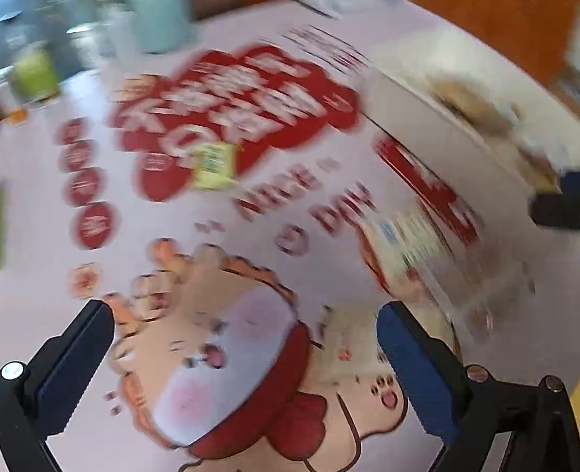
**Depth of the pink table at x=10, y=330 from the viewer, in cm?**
23.8 centimeters or so.

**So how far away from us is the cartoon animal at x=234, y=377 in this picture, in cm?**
About 24.3 centimeters from the camera.

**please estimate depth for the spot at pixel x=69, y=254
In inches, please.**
Its depth is about 11.3 inches.

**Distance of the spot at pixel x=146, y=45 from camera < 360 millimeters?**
No.

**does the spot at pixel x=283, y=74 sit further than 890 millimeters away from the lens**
No.

